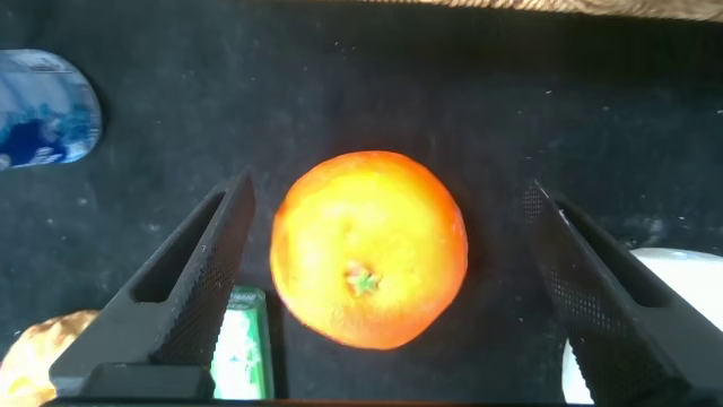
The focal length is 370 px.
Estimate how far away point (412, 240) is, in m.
0.11
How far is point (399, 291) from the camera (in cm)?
11.9
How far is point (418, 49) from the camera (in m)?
0.14
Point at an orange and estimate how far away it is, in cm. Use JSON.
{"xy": [369, 236], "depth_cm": 11.5}
